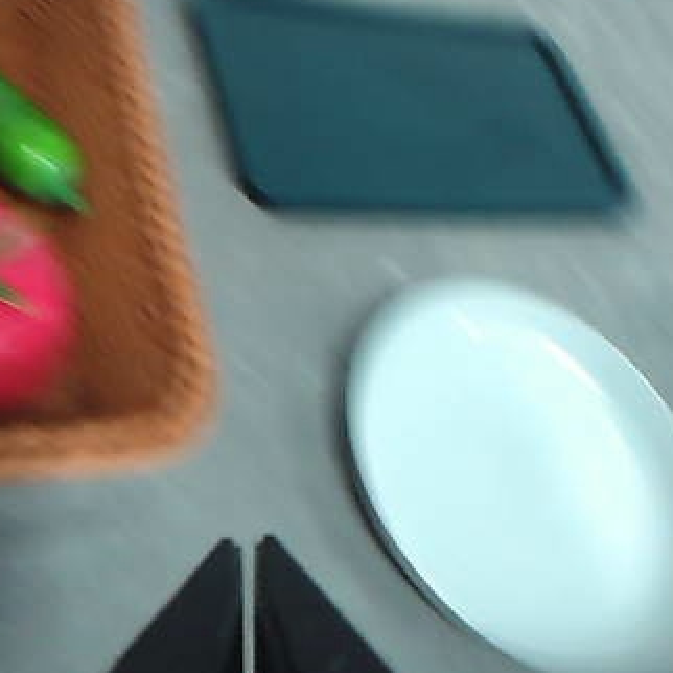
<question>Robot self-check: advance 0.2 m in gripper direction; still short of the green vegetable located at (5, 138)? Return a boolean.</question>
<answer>True</answer>
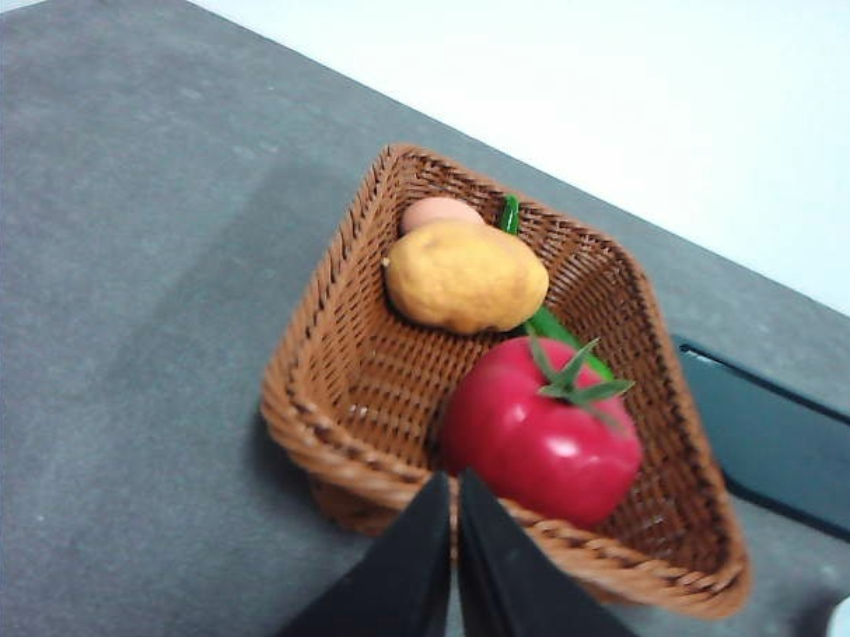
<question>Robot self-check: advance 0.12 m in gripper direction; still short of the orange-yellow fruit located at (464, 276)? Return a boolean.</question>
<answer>True</answer>
